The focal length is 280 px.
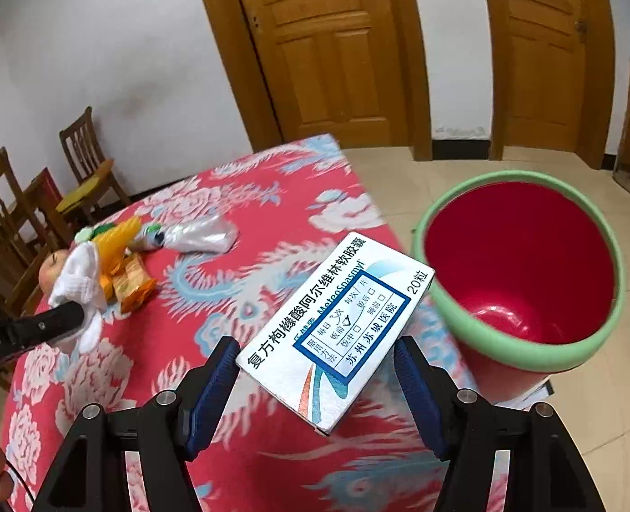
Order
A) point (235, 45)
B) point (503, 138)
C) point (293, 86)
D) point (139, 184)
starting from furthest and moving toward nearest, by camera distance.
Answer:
point (139, 184) > point (293, 86) > point (503, 138) > point (235, 45)

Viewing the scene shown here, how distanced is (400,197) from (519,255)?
919mm

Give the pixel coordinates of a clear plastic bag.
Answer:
[202, 237]

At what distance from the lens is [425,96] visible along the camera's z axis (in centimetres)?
114.6

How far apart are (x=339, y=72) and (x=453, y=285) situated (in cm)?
143.1

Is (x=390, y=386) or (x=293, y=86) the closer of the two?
(x=390, y=386)

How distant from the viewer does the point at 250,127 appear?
1407 mm

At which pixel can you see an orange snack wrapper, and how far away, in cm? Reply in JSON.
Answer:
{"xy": [134, 284], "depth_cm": 22.9}

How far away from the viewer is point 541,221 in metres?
0.278

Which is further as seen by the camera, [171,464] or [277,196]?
[277,196]

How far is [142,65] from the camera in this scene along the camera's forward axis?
3.631 feet

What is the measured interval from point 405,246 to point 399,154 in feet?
2.495

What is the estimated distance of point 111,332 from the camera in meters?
0.221

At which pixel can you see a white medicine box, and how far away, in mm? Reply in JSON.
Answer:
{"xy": [335, 325], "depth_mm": 112}

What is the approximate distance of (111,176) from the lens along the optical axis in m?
1.442

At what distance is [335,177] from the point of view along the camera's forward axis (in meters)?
0.317

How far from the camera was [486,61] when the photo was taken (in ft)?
3.058

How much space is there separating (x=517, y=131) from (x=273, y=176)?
1764 millimetres

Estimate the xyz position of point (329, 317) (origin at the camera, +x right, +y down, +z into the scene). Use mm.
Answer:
(6, 25, 115)

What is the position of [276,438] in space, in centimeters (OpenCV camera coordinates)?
(-2.2, 10.0, 13.0)
